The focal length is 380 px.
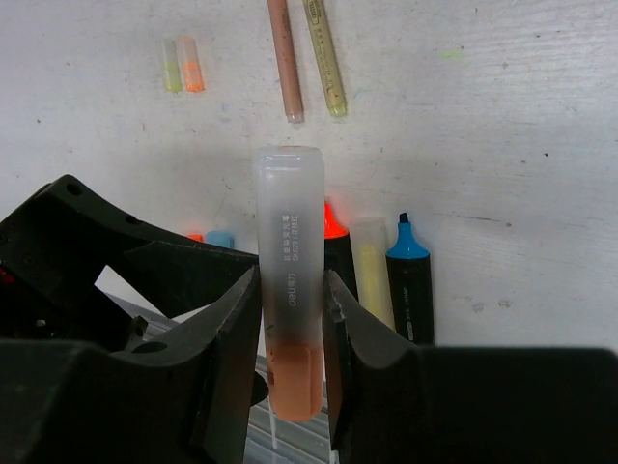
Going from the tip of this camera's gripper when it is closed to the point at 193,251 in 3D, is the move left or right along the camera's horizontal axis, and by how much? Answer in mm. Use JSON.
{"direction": "left", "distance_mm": 56}

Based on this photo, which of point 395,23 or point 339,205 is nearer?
point 395,23

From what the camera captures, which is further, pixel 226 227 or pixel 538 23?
pixel 226 227

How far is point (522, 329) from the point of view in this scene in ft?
0.724

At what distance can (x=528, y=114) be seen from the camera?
19.1 cm

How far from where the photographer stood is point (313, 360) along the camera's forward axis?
0.147 m

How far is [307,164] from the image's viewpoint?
125 millimetres

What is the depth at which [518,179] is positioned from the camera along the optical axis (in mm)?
201

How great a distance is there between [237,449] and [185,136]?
0.935 ft

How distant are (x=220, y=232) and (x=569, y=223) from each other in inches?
9.66

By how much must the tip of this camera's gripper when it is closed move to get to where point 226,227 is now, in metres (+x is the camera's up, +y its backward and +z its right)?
(0.025, -0.180, -0.066)

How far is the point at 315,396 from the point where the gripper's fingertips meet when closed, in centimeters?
5.0

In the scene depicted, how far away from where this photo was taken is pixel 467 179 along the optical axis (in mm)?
214

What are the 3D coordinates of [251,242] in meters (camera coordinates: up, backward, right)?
(-0.004, -0.318, -0.048)

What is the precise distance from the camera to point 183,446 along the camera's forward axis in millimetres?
62

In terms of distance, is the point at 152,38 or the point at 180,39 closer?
the point at 180,39

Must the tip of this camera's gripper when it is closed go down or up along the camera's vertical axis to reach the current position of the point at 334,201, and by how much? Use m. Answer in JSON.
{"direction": "up", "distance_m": 0.042}

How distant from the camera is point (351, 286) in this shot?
0.264 metres

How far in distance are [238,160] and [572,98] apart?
219 mm

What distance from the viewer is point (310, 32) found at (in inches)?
9.10

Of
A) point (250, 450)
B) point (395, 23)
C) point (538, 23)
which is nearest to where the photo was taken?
point (538, 23)

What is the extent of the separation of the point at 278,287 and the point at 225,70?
21.3 centimetres

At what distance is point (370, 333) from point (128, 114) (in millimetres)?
356

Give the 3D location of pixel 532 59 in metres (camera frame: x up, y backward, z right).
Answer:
(0.087, -0.184, 0.110)

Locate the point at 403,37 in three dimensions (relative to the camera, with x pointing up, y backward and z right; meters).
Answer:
(0.113, -0.212, 0.053)

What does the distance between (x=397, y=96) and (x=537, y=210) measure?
0.100 meters

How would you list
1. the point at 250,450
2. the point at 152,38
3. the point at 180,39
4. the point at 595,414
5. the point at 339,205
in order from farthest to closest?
the point at 250,450 → the point at 152,38 → the point at 180,39 → the point at 339,205 → the point at 595,414
